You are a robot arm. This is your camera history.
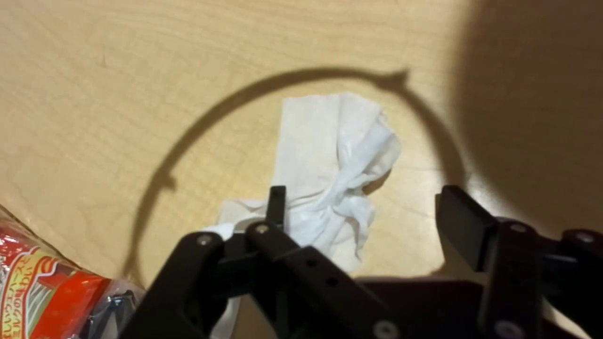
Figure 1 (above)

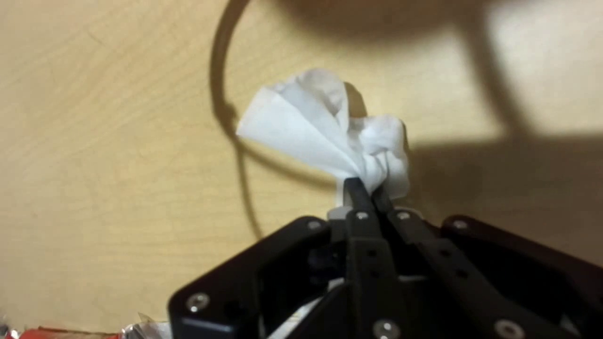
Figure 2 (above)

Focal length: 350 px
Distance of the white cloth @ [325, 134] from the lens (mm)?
I'd say 156 mm.
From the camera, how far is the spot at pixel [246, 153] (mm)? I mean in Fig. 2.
Around 207 mm.
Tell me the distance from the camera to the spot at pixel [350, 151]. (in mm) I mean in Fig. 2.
I'd say 154 mm.
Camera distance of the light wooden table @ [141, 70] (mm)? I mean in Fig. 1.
Estimated at 245 mm.
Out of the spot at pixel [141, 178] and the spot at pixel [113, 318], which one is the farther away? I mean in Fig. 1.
The spot at pixel [141, 178] is the farther one.
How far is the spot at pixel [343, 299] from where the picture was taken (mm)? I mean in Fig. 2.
Approximately 88 mm.
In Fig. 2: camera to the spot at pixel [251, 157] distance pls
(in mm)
Its depth is about 205 mm.
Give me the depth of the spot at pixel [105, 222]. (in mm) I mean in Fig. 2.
Somewhere near 290 mm.
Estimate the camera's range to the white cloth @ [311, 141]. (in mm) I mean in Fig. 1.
It's 194 mm away.
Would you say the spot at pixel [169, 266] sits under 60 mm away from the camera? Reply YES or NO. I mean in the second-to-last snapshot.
NO
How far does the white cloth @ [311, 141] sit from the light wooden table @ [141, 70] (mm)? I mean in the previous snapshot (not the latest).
I'd say 141 mm.
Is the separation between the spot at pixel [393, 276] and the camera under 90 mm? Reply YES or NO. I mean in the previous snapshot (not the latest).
NO
